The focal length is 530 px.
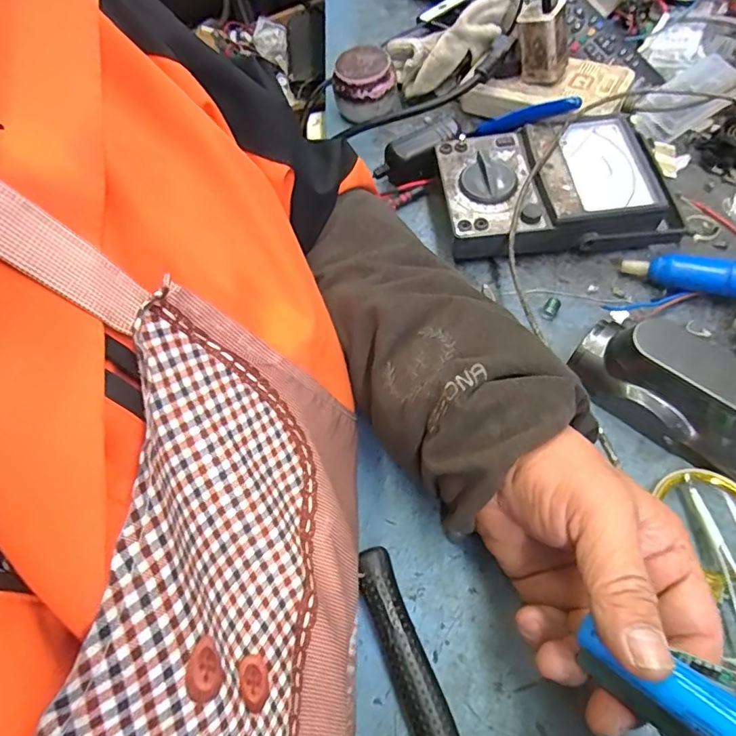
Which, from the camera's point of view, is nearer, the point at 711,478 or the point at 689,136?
the point at 711,478

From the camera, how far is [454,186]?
44.4cm

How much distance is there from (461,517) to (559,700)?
11.5cm

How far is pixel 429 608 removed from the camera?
318 millimetres

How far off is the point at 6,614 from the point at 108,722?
0.039 metres

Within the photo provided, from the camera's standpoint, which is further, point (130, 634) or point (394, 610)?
point (394, 610)

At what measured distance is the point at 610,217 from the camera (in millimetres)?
411

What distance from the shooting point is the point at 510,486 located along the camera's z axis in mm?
257

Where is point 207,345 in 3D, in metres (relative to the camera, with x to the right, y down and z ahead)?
(-0.062, -0.008, 0.205)

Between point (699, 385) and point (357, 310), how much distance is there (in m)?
0.212

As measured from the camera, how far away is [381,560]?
318mm

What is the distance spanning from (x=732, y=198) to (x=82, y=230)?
0.511 m

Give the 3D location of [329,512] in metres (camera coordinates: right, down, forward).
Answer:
(-0.018, 0.065, 0.241)

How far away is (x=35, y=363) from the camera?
0.500 feet

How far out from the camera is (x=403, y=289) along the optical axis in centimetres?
30.8

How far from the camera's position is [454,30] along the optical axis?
0.524 meters

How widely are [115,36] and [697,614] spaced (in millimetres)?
341

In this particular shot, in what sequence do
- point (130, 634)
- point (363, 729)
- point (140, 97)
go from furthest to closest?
point (363, 729) → point (140, 97) → point (130, 634)

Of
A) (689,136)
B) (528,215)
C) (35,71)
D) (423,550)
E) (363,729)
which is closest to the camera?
(35,71)

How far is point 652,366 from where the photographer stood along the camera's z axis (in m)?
0.344

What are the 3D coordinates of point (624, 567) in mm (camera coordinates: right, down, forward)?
(100, 78, 209)

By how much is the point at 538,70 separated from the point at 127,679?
0.550 meters

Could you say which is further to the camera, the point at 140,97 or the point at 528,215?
the point at 528,215
